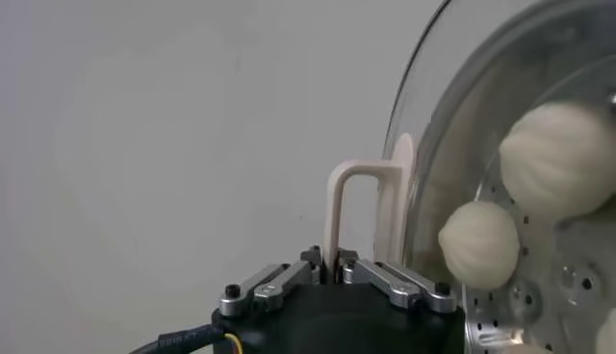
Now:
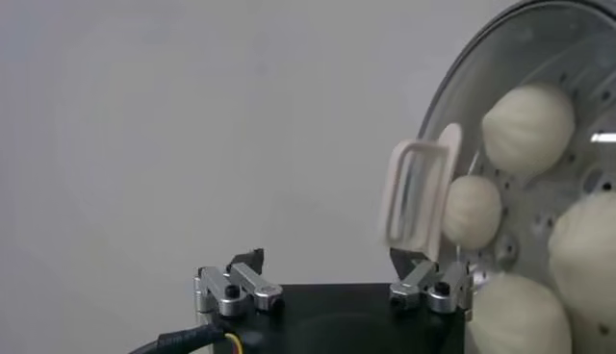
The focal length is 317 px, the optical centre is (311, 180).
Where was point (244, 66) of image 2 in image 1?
[220, 58]
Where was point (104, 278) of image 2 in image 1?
[76, 293]
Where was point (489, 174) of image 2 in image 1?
[503, 201]
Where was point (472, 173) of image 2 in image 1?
[481, 199]
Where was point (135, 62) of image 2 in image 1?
[94, 53]
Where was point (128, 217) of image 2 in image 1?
[98, 228]
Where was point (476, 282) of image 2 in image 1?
[485, 328]
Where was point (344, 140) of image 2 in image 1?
[335, 142]
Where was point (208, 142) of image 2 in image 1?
[182, 145]
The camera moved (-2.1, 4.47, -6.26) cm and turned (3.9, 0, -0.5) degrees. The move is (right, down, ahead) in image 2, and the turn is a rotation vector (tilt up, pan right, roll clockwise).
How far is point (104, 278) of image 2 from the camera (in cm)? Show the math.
Match in image 1: (76, 293)
Lens distortion: small
Corrected for the turn = (76, 293) rotated by (-3.9, 0, 0.5) degrees = (69, 316)
Parallax in y = 316 - 278 = 38 px
Pixels from centre = 316 - 180 = 136 px
Depth = (focal length * move down - pixels from centre * move ahead) / parallax = (317 * 4.47 - 136 * (-6.26)) / 38 = (1416.99 - (-851.36)) / 38 = 2268.35 / 38 = 59.7 cm
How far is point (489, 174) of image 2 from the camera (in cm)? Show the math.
Match in image 1: (503, 201)
Lens distortion: small
Corrected for the turn = (503, 201) rotated by (-3.9, 0, 0.5) degrees = (504, 224)
Parallax in y = 224 - 174 = 50 px
Pixels from centre = 224 - 180 = 44 px
Depth = (focal length * move down - pixels from centre * move ahead) / parallax = (317 * 4.47 - 44 * (-6.26)) / 50 = (1416.99 - (-275.44)) / 50 = 1692.43 / 50 = 33.8 cm
